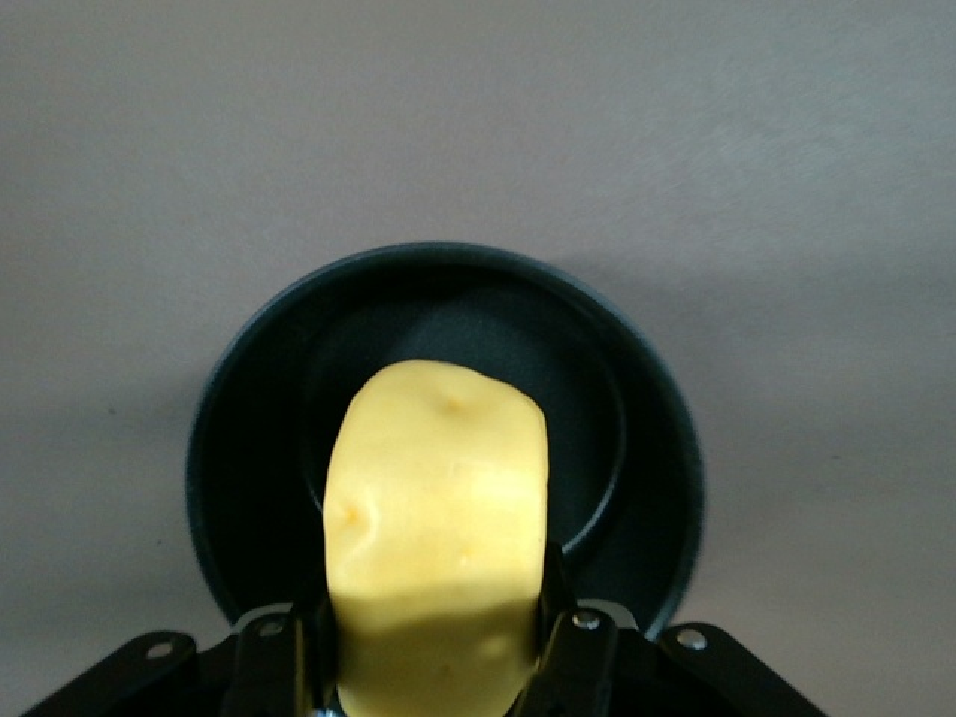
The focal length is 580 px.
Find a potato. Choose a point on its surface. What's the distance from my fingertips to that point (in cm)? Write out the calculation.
Where the fingertips would meet: pixel (443, 571), depth: about 16.4 cm
Potato: pixel (436, 486), depth: about 12.9 cm
Forward = object depth - fingertip depth = 12.9 - 16.4 = -3.5 cm
Right of the fingertips: about 0.1 cm
Down from the fingertips: about -3.2 cm
Straight-line distance = sqrt(forward^2 + right^2 + down^2) = sqrt((-3.5)^2 + 0.1^2 + (-3.2)^2) = 4.7 cm
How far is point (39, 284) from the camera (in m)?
0.273
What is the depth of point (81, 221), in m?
0.268
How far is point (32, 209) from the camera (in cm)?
26.8
